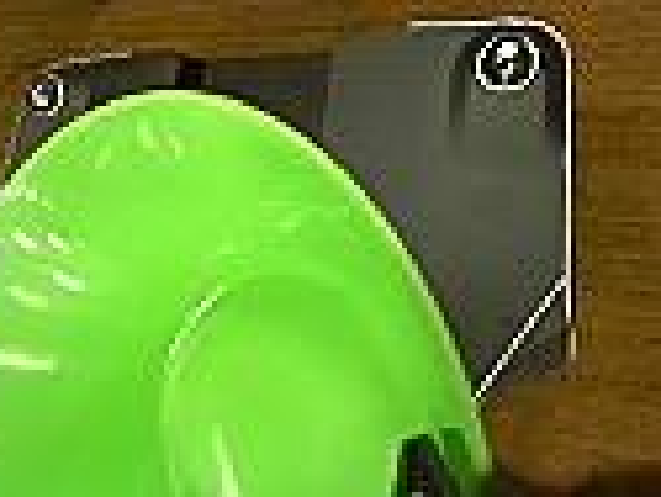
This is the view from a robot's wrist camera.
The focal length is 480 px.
Which is nearer to the camera, would you say: the point at column 367, row 436 or the point at column 367, row 44?
The point at column 367, row 436.
Give the depth of the point at column 552, row 399 relative to the camera. (Unit: centimetres)
57.0 cm.
What's the straight distance from the point at column 208, row 203 over to the lime-green bowl @ column 187, row 319? (Unit: centimetres)
4.8 cm.
Depth to the lime-green bowl @ column 187, row 319, please. (Unit: centimetres)
17.8 cm.
Estimate, in the real 3D scene, the distance from the point at column 367, row 44 to the point at column 272, row 192. (Unit: centimetres)
39.4 cm.
Find the depth of the point at column 425, row 208. (Unit: centimetres)
42.5 cm.
Find out if the point at column 193, row 399 is farther than 7 cm from the camera
Yes.
What is the distance between the point at column 425, row 208 and the point at column 367, row 436, measured point to point? (Unit: centimetres)
30.7 cm.
